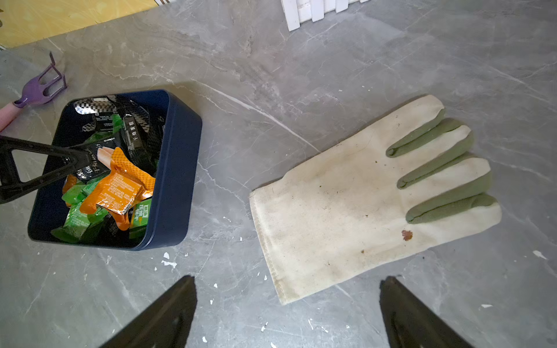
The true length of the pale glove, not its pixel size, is 0.251 m.
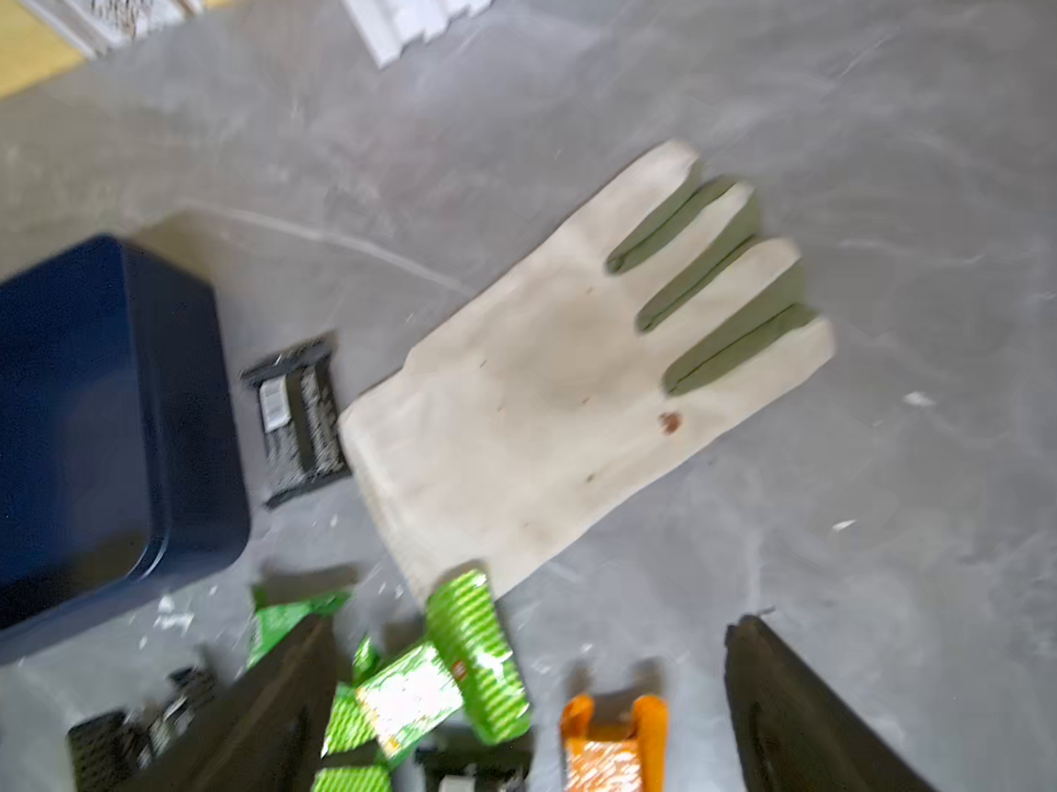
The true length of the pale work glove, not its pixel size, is 0.251 m.
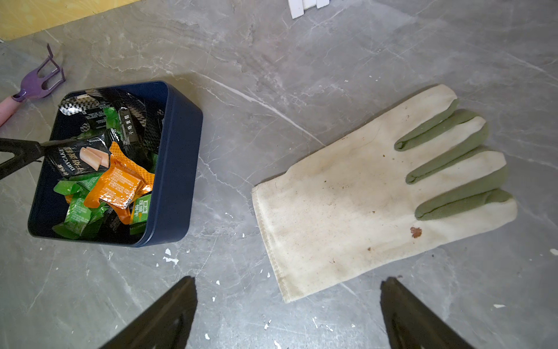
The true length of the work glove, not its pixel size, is 0.250 m.
